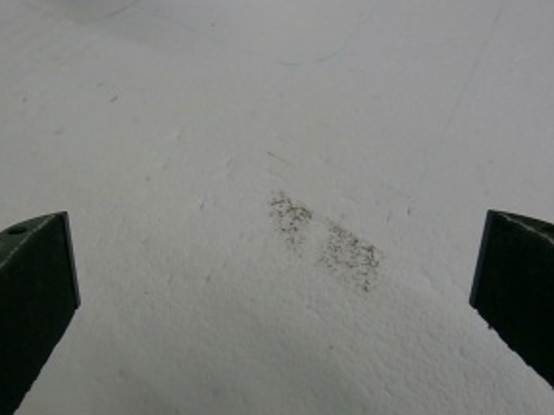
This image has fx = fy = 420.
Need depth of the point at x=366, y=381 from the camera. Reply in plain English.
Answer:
The depth is 5.4 inches.
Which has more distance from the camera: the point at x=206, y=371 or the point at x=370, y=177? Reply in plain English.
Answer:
The point at x=370, y=177 is the more distant one.
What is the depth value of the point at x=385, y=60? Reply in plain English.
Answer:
9.8 inches or so.
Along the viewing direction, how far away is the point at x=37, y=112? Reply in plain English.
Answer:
Depth: 7.5 inches.
